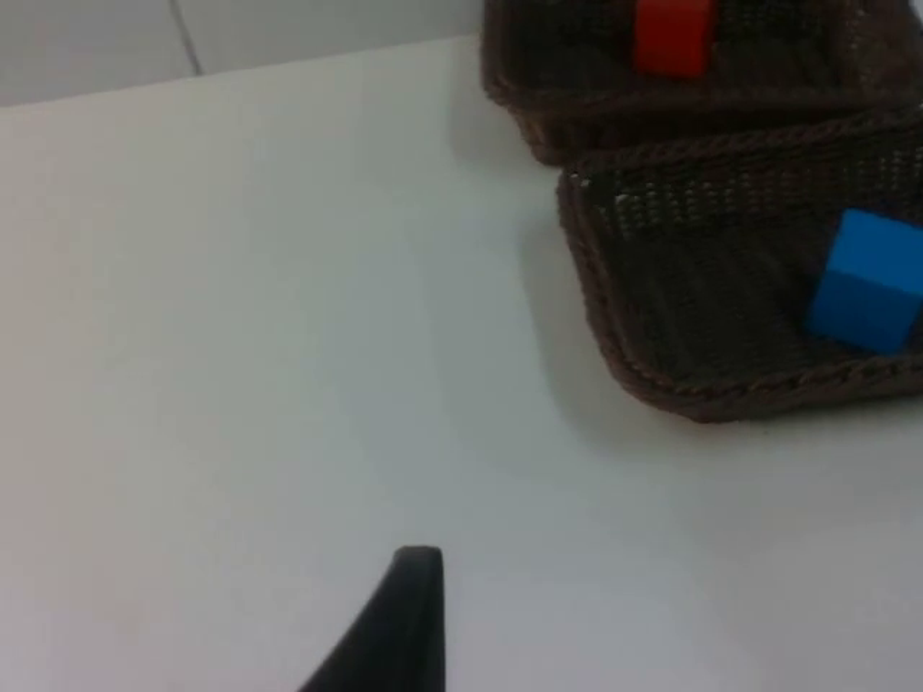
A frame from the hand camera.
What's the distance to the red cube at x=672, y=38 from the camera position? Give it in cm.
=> 63.1 centimetres.
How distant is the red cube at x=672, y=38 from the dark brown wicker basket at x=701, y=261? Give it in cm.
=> 19.3 centimetres.
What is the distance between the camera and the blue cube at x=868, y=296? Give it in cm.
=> 46.0 centimetres.
